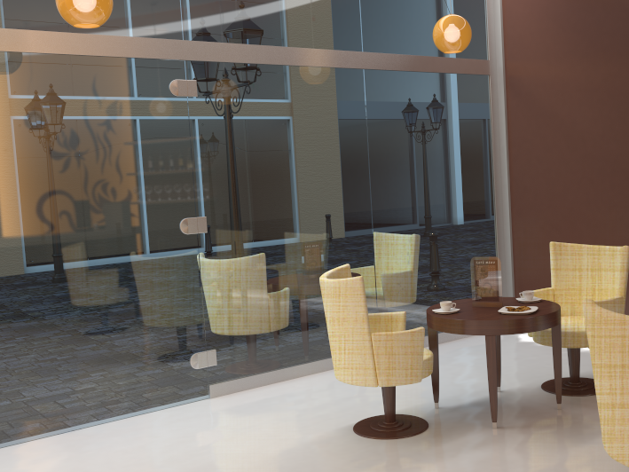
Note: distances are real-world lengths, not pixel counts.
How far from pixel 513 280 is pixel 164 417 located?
377 cm

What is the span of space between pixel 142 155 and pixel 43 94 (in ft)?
2.49

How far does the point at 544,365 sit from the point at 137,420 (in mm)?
3138

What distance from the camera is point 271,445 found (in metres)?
4.78

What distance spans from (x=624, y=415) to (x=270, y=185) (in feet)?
12.0

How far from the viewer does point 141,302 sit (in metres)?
5.64

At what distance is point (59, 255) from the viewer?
5.32m

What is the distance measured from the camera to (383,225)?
6848 mm

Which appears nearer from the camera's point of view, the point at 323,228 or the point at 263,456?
the point at 263,456

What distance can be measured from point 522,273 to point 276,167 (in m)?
2.85

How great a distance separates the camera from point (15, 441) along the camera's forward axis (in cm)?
519

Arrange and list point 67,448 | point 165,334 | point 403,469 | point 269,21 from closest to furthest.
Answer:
point 403,469 → point 67,448 → point 165,334 → point 269,21

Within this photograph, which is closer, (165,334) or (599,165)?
(165,334)

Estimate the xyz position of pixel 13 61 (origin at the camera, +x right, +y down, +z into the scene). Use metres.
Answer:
(-1.90, -1.10, 5.13)

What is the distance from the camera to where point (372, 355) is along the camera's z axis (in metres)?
4.59

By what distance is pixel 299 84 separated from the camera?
6.32m

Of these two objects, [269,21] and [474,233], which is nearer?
[269,21]

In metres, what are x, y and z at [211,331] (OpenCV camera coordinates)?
(-0.77, 0.71, 5.95)

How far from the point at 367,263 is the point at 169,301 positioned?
1.82m

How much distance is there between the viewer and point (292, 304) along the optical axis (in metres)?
6.34

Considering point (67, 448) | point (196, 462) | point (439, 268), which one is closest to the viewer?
point (196, 462)

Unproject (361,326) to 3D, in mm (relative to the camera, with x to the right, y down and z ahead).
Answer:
(275, 524, 4575)

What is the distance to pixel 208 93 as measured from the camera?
19.3ft
